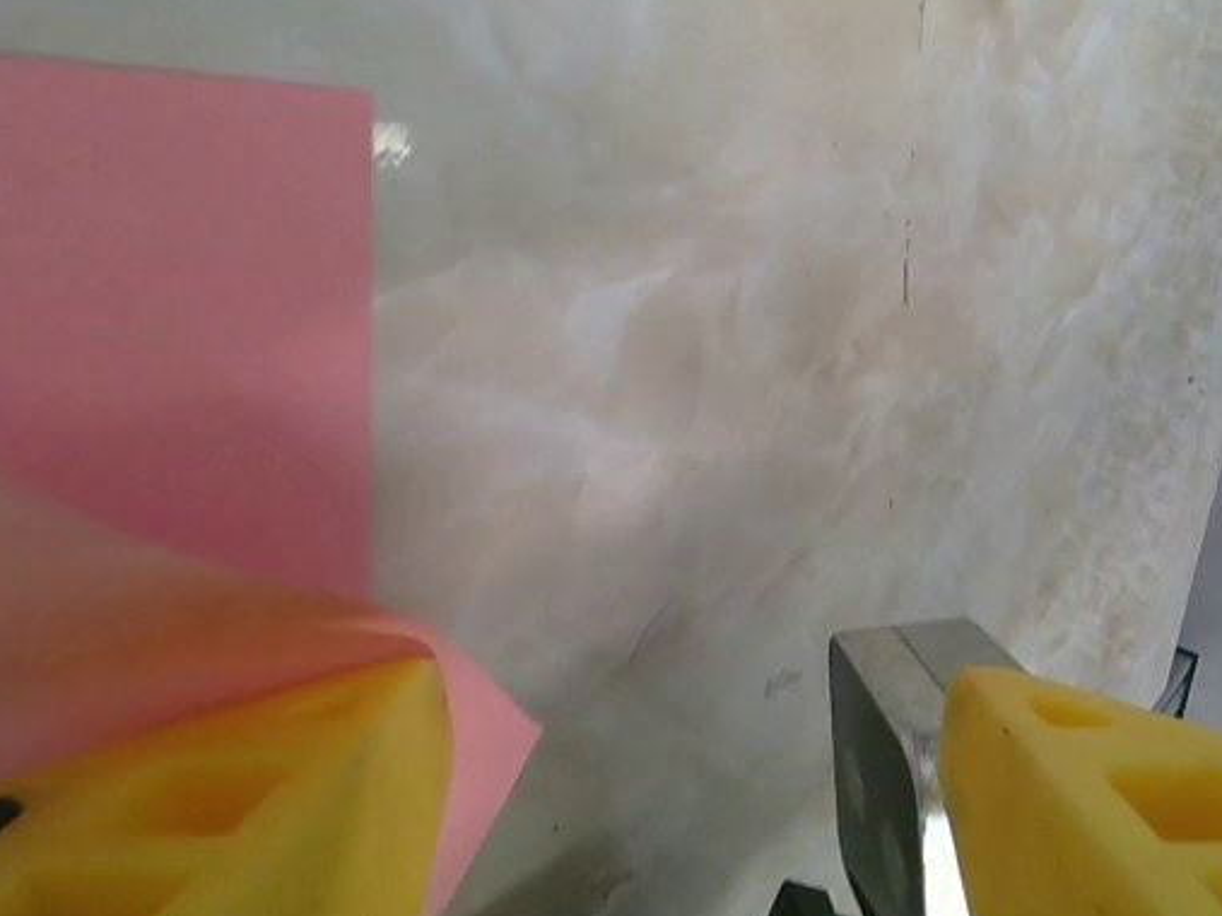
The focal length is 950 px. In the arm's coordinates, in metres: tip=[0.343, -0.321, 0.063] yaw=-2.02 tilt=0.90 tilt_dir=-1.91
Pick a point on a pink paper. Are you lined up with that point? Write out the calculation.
Pink paper: at (157, 283)
Where the gripper would land if lowered vertically: (420, 548)
Error right in the image ≈ -0.024 m
Error up in the image ≈ 0.041 m
Image right, in the arm's axes = (cos(yaw), sin(yaw)) = (cos(-2.02), sin(-2.02)) = (-0.434, -0.901)
Image up, in the arm's axes = (-sin(yaw), cos(yaw)) = (0.901, -0.434)
Move = error right × image right + error up × image up = -0.024 × (-0.434, -0.901) + 0.041 × (0.901, -0.434) = (0.047, 0.004) m
Goal = tip + move = (0.343, -0.321) + (0.047, 0.004) = (0.390, -0.317) m
Length of the move = √(0.047² + 0.004²) = 0.047 m
Lined up (within 0.02 m)? 0.047 ≥ 0.02, so no
